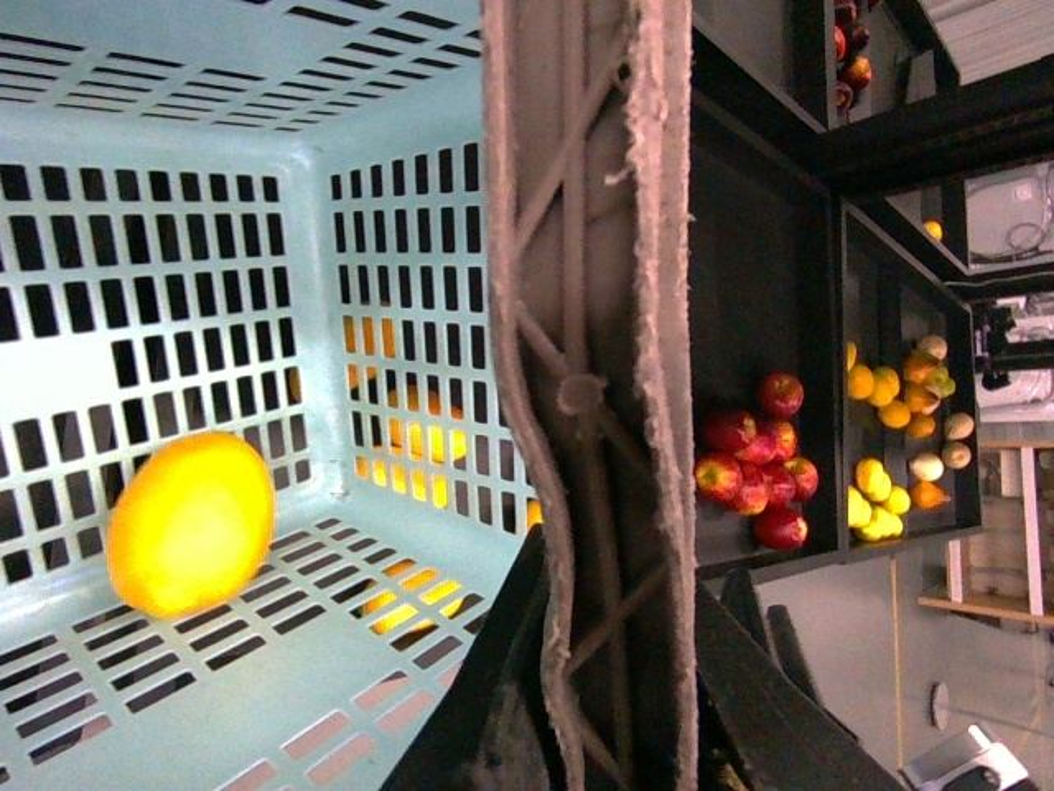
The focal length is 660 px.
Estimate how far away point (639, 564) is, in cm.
6.8
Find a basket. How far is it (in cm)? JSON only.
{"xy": [147, 248], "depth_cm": 28.7}
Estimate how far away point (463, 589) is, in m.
0.302
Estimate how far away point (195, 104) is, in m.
0.259
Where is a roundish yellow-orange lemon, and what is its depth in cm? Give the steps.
Position in the image: (191, 523)
Edges: (131, 479), (252, 575)
Span in the image = √((252 - 131)² + (575 - 479)²) = 154 px
True span ≈ 6.5 cm
Distance from the camera = focal length × true span / span in the image = 660 × 6.5 / 154 = 27.9 cm
